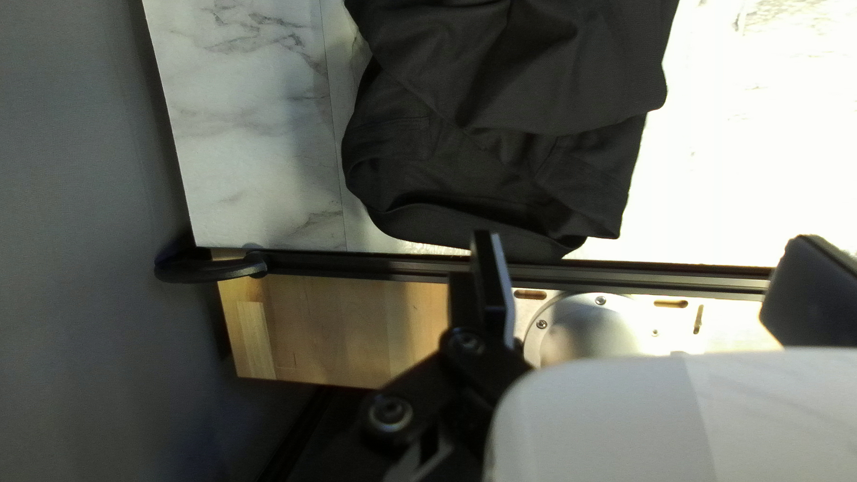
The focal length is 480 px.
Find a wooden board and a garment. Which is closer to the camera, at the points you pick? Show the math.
Wooden board: at (322, 330), depth: about 50.6 cm
Garment: at (513, 86), depth: about 33.2 cm
Comparison: 33.2 < 50.6
Closer: garment
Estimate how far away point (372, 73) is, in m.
0.35
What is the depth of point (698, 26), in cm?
34.0
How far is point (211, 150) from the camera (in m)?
0.44
